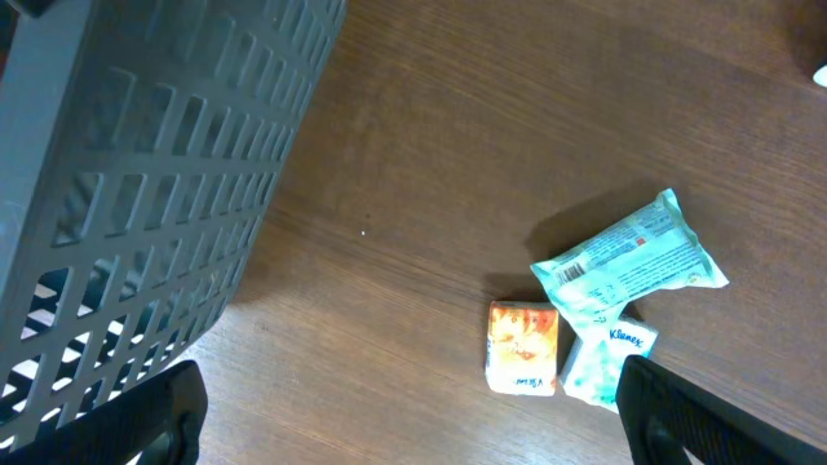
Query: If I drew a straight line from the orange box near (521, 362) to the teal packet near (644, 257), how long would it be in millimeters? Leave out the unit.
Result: 127
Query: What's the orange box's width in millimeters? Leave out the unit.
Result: 56
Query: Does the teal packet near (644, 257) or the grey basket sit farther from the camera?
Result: teal packet
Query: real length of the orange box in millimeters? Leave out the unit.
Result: 78
